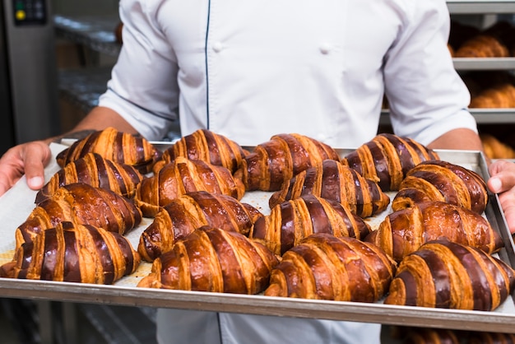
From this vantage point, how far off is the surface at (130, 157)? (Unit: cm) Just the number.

139.4

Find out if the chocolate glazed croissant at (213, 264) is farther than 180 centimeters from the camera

no

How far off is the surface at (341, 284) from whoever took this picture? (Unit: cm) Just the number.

110.6

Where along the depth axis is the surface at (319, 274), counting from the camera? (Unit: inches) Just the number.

43.5

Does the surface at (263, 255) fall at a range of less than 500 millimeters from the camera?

no

